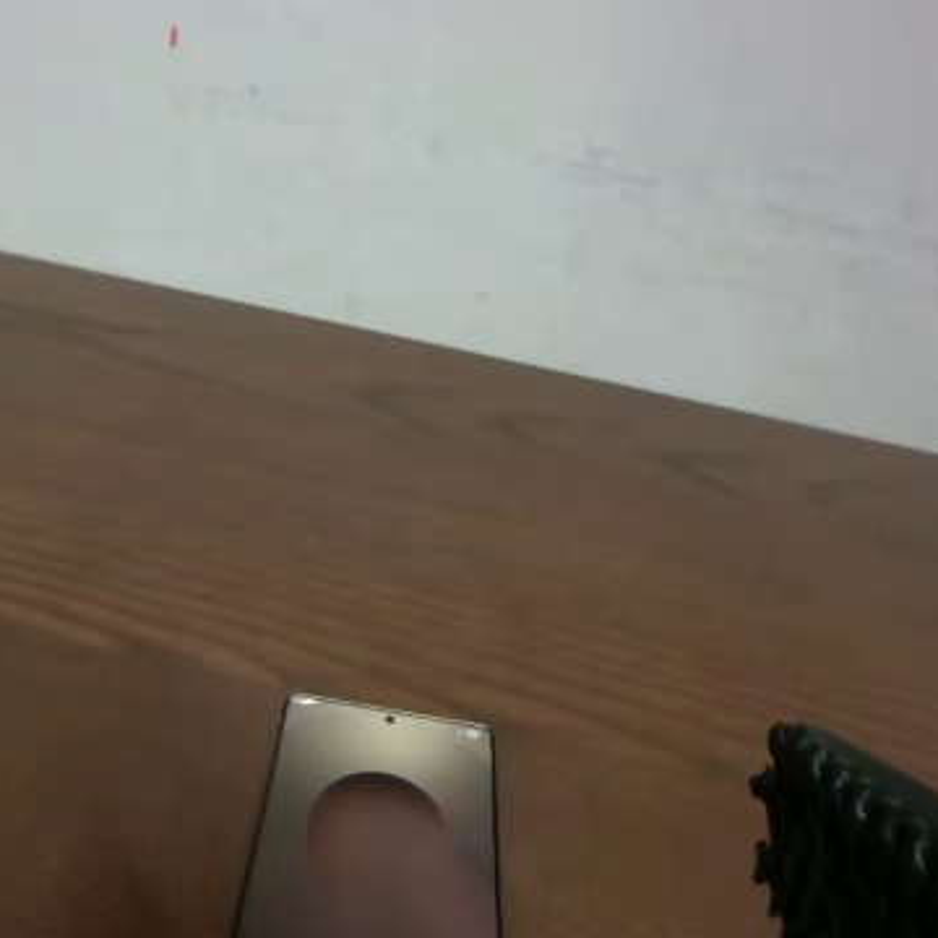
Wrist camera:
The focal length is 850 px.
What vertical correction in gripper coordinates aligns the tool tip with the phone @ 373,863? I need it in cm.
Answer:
Down: 15.7 cm.
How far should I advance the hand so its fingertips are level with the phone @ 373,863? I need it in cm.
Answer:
11.4 cm.
